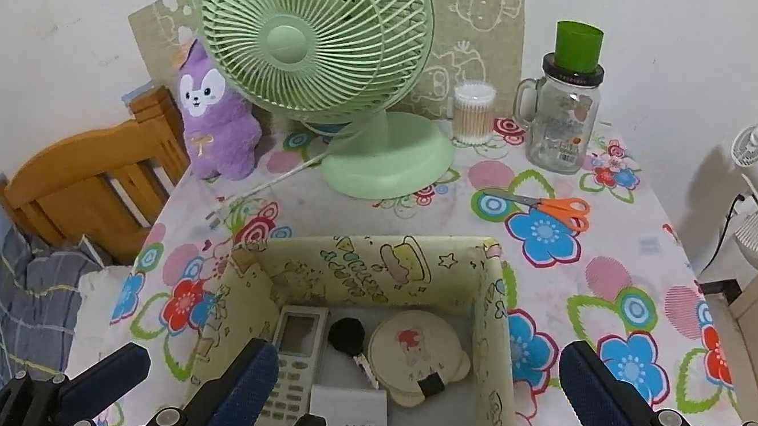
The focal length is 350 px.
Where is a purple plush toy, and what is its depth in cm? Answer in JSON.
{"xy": [212, 111], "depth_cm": 38.7}
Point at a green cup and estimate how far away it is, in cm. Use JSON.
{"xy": [579, 45], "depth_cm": 29.3}
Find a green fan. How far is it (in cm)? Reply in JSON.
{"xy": [318, 25], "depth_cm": 21.2}
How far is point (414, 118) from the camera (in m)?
0.472
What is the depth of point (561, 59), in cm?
31.8
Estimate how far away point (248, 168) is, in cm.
45.5
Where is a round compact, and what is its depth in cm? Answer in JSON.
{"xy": [415, 357], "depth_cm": 26.6}
